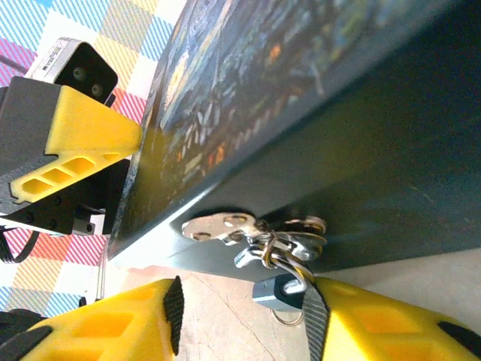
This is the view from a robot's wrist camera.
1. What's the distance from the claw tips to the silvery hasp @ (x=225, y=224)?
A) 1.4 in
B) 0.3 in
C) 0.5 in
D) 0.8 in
A)
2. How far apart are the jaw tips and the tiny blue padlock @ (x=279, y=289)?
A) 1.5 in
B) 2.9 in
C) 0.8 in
C)
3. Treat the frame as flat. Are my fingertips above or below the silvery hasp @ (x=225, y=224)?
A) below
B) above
A)
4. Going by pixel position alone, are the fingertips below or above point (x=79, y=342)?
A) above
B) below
A)
